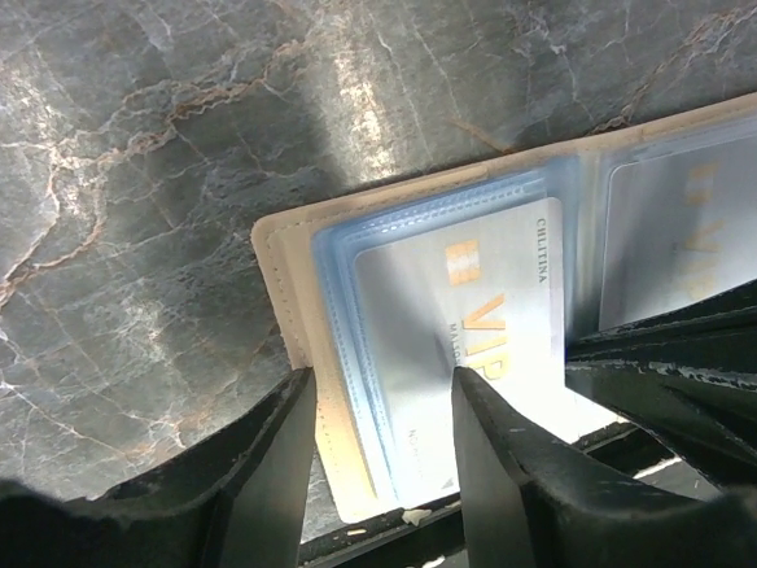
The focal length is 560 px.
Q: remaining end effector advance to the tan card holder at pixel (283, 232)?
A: About 1.6 centimeters.
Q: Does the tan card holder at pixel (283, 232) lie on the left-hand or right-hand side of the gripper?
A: Left.
